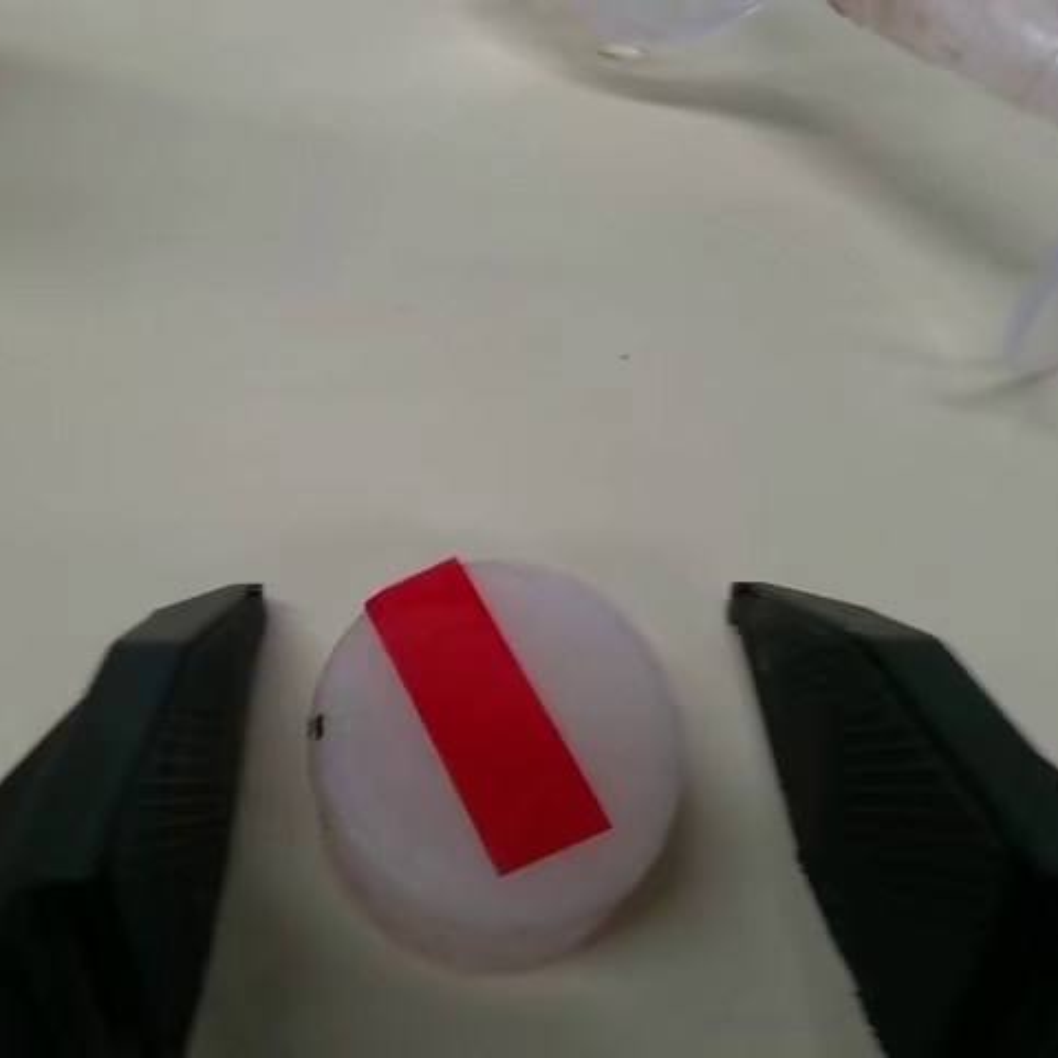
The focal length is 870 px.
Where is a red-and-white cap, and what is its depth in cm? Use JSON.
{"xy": [497, 761], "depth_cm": 8.2}
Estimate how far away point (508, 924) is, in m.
0.077
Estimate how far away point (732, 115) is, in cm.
16.9
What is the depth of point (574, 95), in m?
0.172
